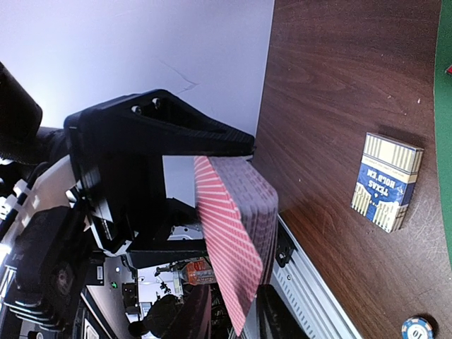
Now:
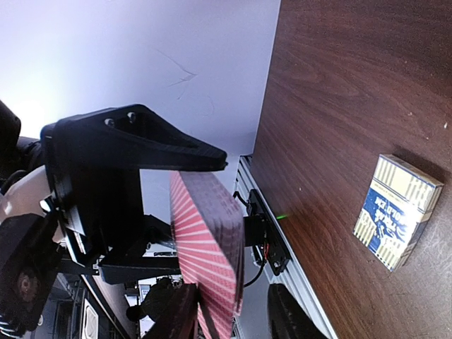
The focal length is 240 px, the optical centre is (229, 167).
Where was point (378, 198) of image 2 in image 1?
[369, 170]
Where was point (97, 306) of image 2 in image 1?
[97, 325]
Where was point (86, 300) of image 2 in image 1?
[86, 320]
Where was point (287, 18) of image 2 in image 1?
[280, 29]
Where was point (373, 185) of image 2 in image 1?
[364, 159]
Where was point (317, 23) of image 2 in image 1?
[306, 31]
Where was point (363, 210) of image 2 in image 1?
[357, 183]
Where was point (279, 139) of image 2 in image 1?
[277, 138]
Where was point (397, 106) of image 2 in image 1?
[378, 92]
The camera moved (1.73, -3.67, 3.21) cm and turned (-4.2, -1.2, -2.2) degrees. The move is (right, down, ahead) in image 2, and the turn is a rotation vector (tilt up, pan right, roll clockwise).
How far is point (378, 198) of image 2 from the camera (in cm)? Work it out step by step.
In image 1: (369, 170)
Lens distortion: too large to triangulate
Estimated depth ≈ 19.5 cm
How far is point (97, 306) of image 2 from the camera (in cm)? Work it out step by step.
In image 1: (97, 325)
Lens distortion: too large to triangulate
Estimated depth ≈ 390.1 cm
